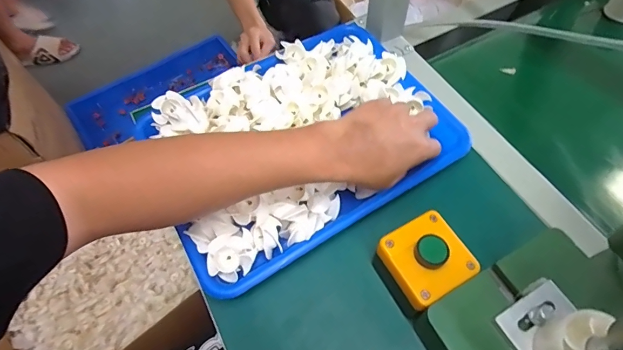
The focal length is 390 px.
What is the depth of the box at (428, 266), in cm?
36.8
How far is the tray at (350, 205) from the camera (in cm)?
45.3
